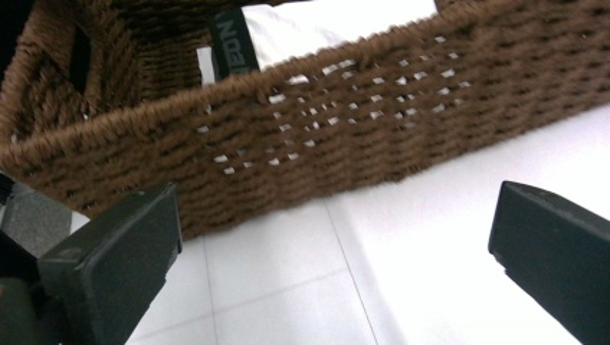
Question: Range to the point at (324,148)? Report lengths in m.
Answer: Approx. 0.178 metres

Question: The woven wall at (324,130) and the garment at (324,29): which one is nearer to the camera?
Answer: The woven wall

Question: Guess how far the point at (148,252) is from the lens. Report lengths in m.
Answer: Approx. 0.072 metres

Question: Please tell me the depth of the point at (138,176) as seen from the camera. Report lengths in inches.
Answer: Approx. 6.2 inches

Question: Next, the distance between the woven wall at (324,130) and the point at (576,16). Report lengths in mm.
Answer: Approx. 135 millimetres

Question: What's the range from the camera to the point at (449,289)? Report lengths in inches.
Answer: Approx. 7.3 inches

